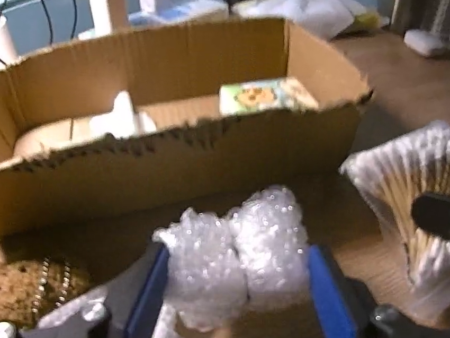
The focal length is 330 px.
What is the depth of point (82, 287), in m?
0.142
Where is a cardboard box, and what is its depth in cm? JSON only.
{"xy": [155, 167], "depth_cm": 16.4}
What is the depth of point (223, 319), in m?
0.118
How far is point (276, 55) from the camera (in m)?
0.276
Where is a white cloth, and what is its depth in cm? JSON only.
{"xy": [123, 117], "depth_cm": 20.8}
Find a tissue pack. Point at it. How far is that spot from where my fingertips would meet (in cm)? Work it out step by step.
Where the fingertips would meet: at (235, 254), depth ≈ 13.1 cm
Tissue pack: at (266, 95), depth ≈ 23.1 cm
Forward = object depth - fingertip depth = 23.1 - 13.1 = 10.0 cm
Right of the fingertips ≈ 2.2 cm
Down from the fingertips ≈ -8.8 cm
Total distance = √(forward² + right² + down²) = √(10.0² + 2.2² + (-8.8)²) = 13.5 cm
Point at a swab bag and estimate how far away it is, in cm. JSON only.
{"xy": [414, 193], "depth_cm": 13.5}
